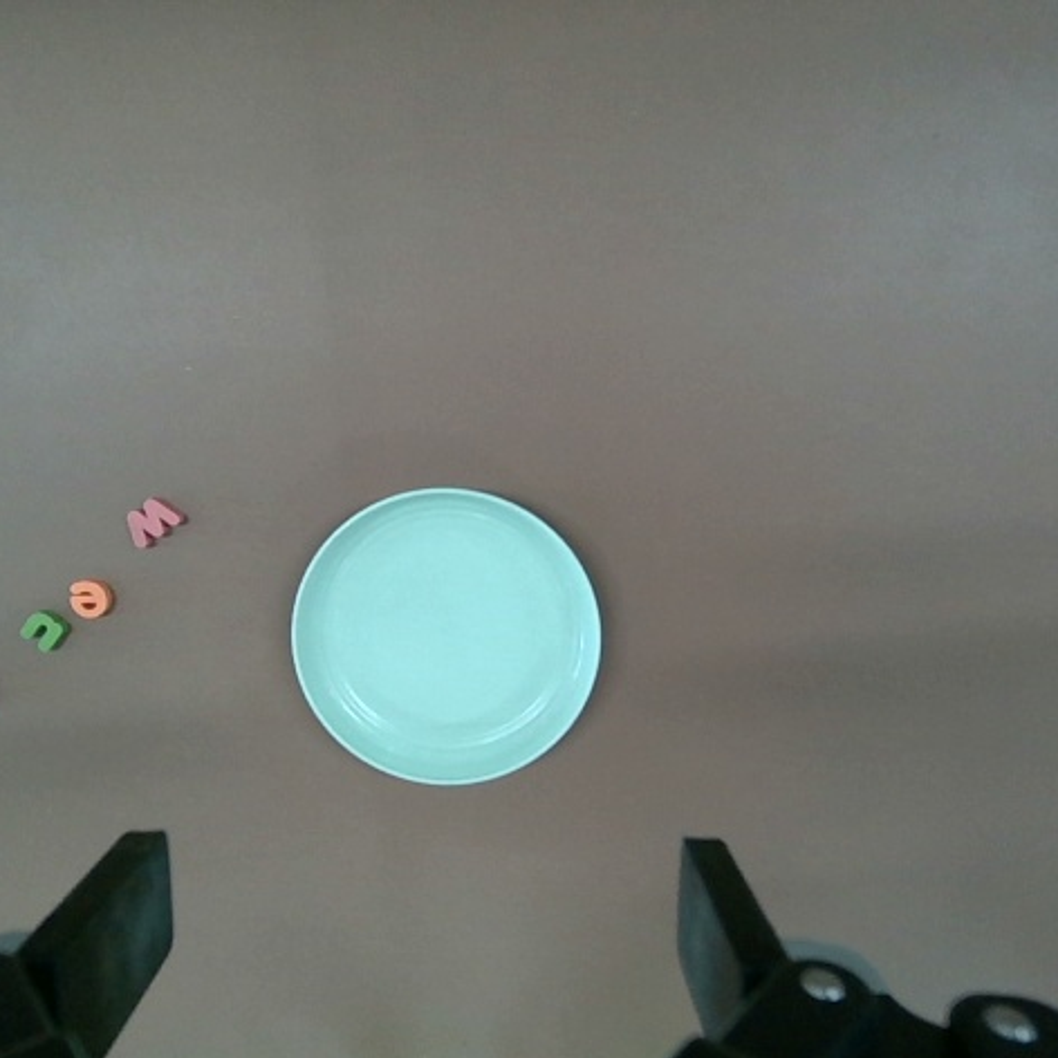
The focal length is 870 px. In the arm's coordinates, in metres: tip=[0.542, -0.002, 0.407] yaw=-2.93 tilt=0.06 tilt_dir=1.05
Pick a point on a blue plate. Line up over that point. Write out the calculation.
Blue plate: at (447, 633)
Where the gripper would land: (491, 534)
Gap right in the image ≈ -0.031 m
Gap up in the image ≈ -0.067 m
Image right, in the arm's axes = (cos(yaw), sin(yaw)) = (cos(-2.93), sin(-2.93)) = (-0.978, -0.210)
Image up, in the arm's axes = (-sin(yaw), cos(yaw)) = (0.210, -0.978)
Move = gap right × image right + gap up × image up = -0.031 × (-0.978, -0.210) + (-0.067) × (0.210, -0.978) = (0.016, 0.072) m
New position = tip + move = (0.542, -0.002) + (0.016, 0.072) = (0.558, 0.070) m
Distance to move = √(0.016² + 0.072²) = 0.074 m
Lined up before moving (within 0.02 m)? 0.074 ≥ 0.02, so no
